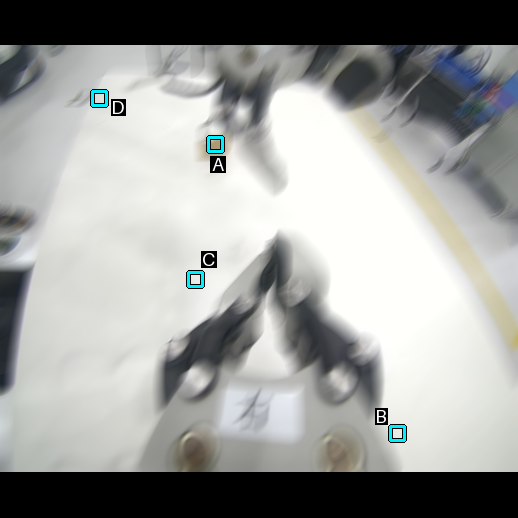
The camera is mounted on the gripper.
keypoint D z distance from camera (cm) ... 39.0
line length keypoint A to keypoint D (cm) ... 32.0
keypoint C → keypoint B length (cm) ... 27.3
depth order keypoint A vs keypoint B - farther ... keypoint A
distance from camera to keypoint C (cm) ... 22.4
